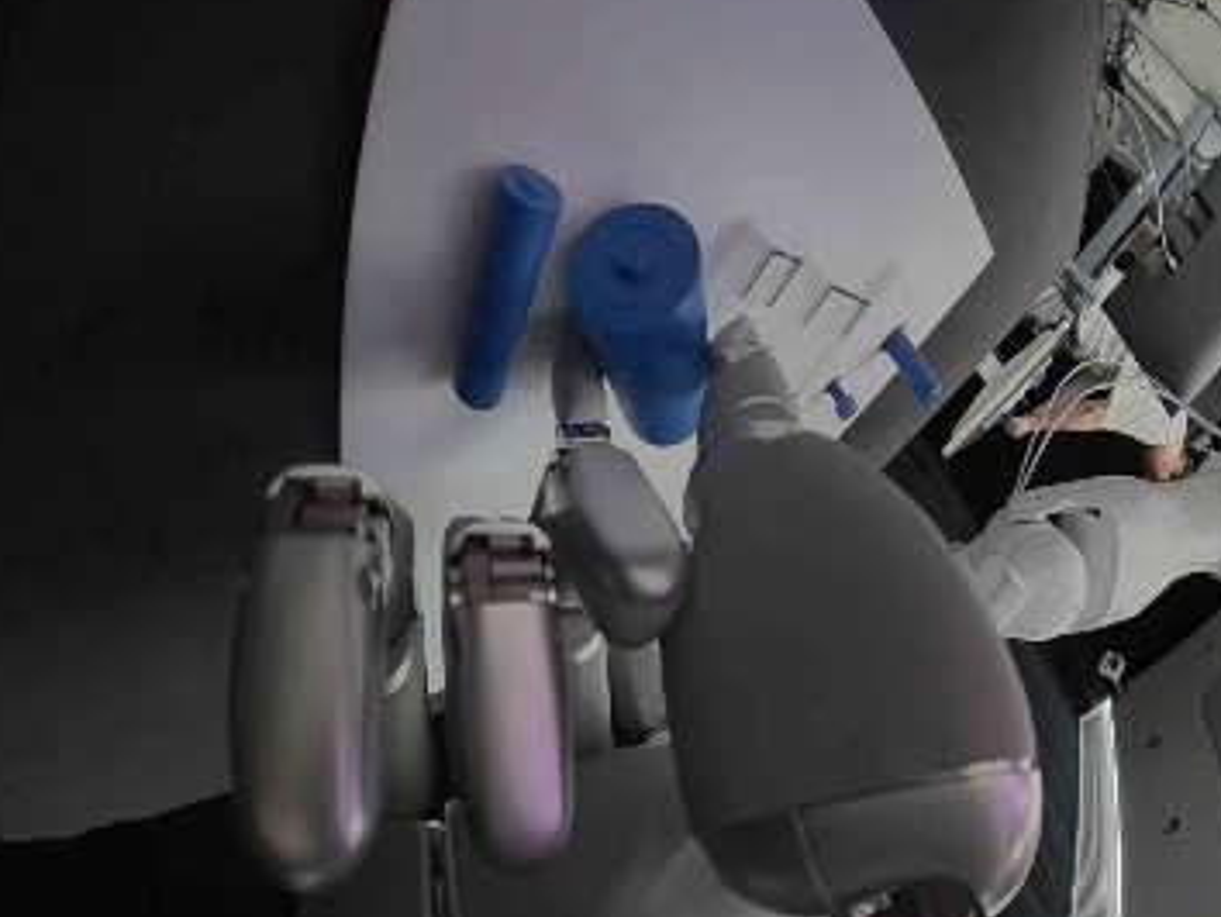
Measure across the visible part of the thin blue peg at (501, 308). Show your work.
True span ≈ 5.1 cm
Endpoints: (478, 409), (534, 171)
Span in the image = √((534 − 478)² + (409 − 171)²) = 244 px
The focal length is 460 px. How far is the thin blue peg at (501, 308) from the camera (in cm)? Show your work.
Depth = focal length × true span / span in the image = 460 × 5.1 / 244 = 9.6 cm
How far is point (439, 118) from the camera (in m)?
0.07
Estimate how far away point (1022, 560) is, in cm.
34.8
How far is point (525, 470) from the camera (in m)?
0.17
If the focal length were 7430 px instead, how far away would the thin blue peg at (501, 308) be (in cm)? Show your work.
Depth = focal length × true span / span in the image = 7430 × 5.1 / 244 = 155.3 cm
